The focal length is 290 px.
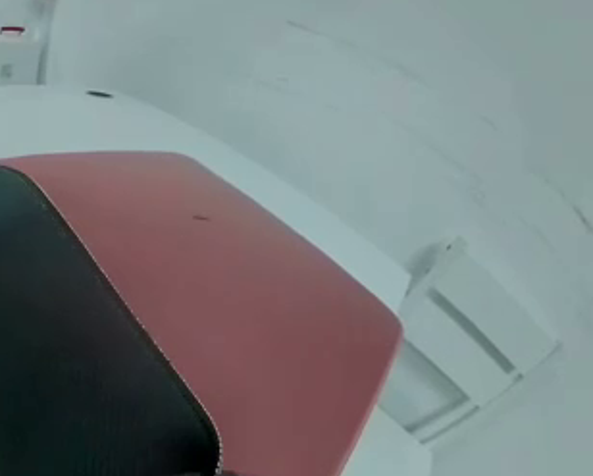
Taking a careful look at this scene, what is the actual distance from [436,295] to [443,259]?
0.081m

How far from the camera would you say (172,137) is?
512mm

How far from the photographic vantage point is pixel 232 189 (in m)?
0.389

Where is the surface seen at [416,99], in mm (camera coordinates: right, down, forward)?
(248, -287, 607)

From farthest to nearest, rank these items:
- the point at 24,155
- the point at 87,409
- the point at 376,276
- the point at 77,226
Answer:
the point at 376,276 → the point at 24,155 → the point at 77,226 → the point at 87,409

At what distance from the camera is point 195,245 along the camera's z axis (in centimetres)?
23.6

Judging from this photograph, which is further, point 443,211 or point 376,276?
point 443,211

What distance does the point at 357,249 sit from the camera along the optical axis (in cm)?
46.4

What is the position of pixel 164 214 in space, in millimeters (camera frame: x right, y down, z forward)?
(-119, -26, 255)

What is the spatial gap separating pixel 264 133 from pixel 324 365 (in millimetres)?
645

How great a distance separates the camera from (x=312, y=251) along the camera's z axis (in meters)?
0.346

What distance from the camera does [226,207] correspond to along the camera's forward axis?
33.3cm

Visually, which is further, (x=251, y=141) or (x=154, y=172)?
(x=251, y=141)

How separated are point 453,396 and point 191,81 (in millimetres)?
1063

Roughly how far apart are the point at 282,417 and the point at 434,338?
0.590m

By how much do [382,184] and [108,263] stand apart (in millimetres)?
603

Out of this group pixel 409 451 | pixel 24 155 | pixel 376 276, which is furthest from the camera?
pixel 409 451

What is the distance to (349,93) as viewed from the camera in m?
0.651

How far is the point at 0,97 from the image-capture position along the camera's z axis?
0.392m

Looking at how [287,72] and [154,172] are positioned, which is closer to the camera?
[154,172]

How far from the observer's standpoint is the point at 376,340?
260mm

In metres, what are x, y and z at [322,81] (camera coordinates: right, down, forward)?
(0.066, -0.346, 0.663)

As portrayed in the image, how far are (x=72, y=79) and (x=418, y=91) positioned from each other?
3.736ft
